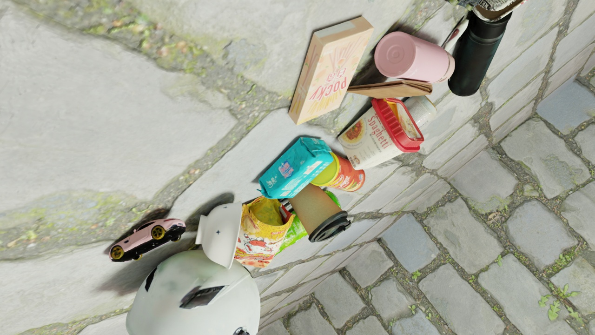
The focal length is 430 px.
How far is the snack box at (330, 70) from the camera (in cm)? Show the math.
Edge pixels: (349, 20), (304, 122)
Actual span across the line of sight ≈ 15.2 cm
Span in the image = √((349 - 304)² + (122 - 20)²) = 111 px
Distance = focal length × actual span / span in the image = 430 × 15.2 / 111 = 58.9 cm
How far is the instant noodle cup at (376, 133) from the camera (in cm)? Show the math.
Edge pixels: (343, 151), (411, 116)
Actual span across the line of sight ≈ 14.6 cm
Span in the image = √((411 - 343)² + (151 - 116)²) = 76 px
Distance = focal length × actual span / span in the image = 430 × 14.6 / 76 = 82.6 cm
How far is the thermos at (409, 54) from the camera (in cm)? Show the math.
Edge pixels: (374, 51), (454, 62)
Actual span across the line of sight ≈ 13.1 cm
Span in the image = √((454 - 374)² + (62 - 51)²) = 81 px
Distance = focal length × actual span / span in the image = 430 × 13.1 / 81 = 69.5 cm
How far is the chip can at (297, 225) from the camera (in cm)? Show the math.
Edge pixels: (332, 192), (275, 254)
Actual span across the line of sight ≈ 20.4 cm
Span in the image = √((332 - 275)² + (254 - 192)²) = 84 px
Distance = focal length × actual span / span in the image = 430 × 20.4 / 84 = 104.4 cm
